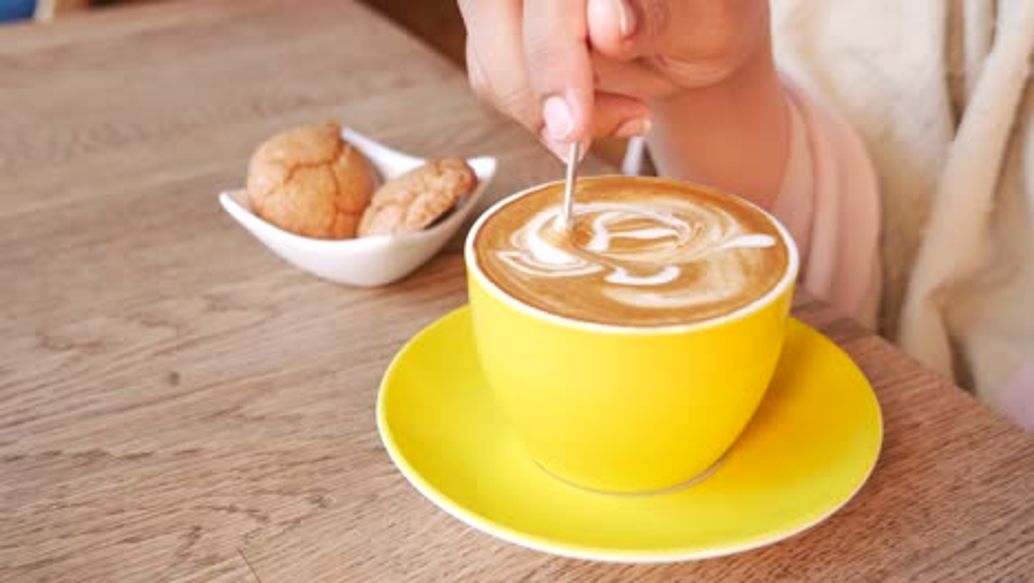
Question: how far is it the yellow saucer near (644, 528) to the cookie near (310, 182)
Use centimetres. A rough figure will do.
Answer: 21 cm

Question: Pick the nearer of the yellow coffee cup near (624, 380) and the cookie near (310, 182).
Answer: The yellow coffee cup

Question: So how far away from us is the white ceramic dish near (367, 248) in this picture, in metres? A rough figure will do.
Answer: 0.61 m

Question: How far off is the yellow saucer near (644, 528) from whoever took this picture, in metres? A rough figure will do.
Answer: 0.50 m

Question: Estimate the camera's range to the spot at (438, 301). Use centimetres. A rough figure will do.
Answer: 62 cm

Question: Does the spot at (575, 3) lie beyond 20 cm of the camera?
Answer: Yes

